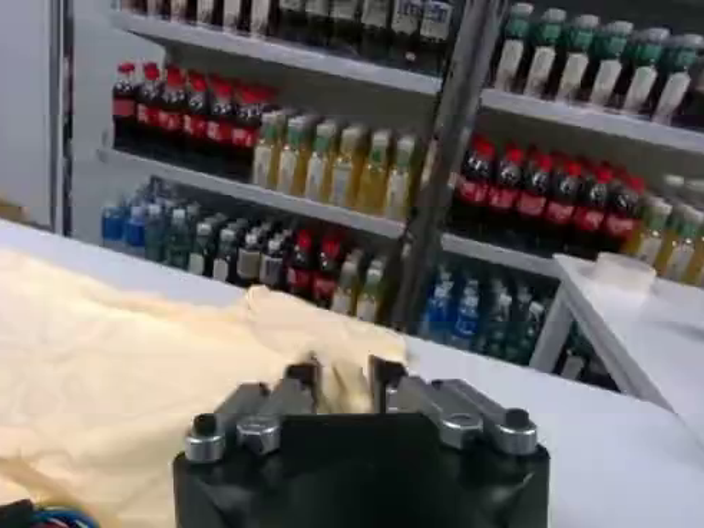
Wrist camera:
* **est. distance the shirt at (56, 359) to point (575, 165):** 121.0 centimeters.
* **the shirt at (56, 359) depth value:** 34.4 centimeters.
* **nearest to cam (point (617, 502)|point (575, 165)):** Point (617, 502).
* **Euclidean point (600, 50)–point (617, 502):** 109.0 centimeters.
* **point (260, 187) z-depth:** 127.8 centimeters.
